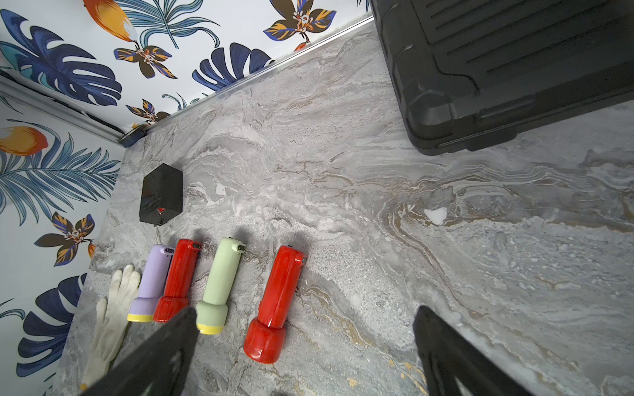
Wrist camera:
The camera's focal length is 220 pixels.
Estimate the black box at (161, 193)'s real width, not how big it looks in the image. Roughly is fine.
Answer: 82 millimetres
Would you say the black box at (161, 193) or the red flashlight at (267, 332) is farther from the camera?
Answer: the black box
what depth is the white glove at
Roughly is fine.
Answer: 449 millimetres
